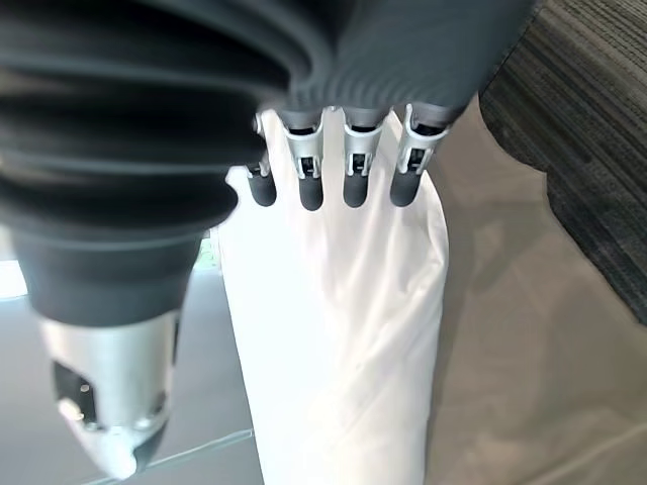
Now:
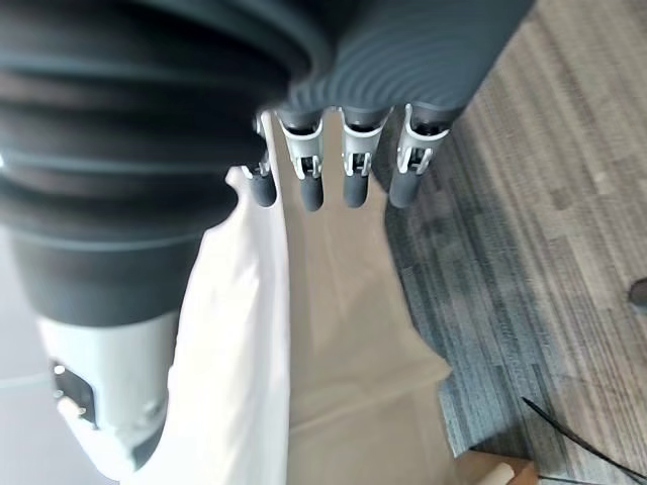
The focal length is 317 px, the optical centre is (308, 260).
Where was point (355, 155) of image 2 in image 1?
on the gripper
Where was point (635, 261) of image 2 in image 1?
out of view
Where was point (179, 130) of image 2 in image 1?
on the gripper
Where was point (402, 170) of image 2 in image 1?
on the gripper
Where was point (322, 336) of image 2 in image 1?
[532, 351]
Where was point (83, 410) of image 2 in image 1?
on the gripper
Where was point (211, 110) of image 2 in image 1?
on the gripper
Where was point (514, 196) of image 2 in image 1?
out of view
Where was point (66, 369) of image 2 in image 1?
on the gripper
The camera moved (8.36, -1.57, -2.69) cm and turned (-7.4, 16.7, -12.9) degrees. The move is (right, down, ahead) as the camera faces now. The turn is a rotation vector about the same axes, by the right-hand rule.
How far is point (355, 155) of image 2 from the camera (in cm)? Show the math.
Match in image 1: it moves with the camera, so can't triangulate
Depth ≈ 15.0 cm
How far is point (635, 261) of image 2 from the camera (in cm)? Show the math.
Match in image 1: out of view, so can't triangulate
Depth ≈ 47.4 cm
